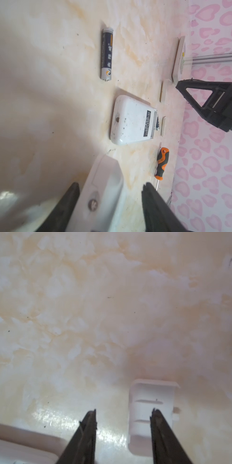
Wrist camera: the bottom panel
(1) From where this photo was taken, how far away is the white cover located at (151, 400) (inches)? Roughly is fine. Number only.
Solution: 5
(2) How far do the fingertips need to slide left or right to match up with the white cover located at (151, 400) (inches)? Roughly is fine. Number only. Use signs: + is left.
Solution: -1
